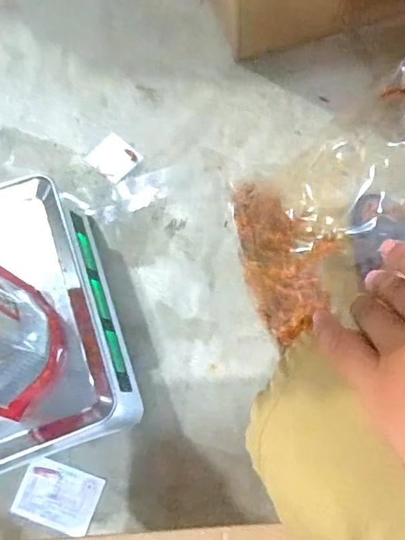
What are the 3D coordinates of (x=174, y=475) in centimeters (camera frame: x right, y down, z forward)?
(-3.3, 25.7, 63.0)

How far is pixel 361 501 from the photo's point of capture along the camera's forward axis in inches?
8.96

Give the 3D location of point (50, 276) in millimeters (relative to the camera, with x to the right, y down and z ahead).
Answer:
(-186, 7, 633)

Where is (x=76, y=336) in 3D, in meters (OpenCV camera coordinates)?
(-0.151, 0.079, 0.612)

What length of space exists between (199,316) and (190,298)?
0.028 metres

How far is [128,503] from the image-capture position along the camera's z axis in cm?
62.6

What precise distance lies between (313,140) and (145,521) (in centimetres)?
58.6

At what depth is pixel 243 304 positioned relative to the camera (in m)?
0.695

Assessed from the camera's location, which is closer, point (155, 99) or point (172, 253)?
point (172, 253)

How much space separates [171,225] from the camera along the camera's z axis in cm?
73.8

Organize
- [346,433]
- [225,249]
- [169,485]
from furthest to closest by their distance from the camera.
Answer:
[225,249], [169,485], [346,433]

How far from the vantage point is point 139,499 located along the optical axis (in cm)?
62.5

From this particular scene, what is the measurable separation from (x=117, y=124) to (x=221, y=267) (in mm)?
295

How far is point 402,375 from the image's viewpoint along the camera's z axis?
0.702 feet

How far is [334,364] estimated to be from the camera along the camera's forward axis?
0.241m

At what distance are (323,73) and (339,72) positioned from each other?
2.7 centimetres

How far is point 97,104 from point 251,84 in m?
0.254

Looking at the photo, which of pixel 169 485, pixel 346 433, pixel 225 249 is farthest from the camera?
pixel 225 249

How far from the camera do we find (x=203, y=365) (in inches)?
26.62

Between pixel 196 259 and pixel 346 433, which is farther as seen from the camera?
pixel 196 259

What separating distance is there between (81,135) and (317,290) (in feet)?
1.466

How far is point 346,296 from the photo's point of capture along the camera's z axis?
665 millimetres

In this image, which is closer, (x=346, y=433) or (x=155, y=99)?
(x=346, y=433)
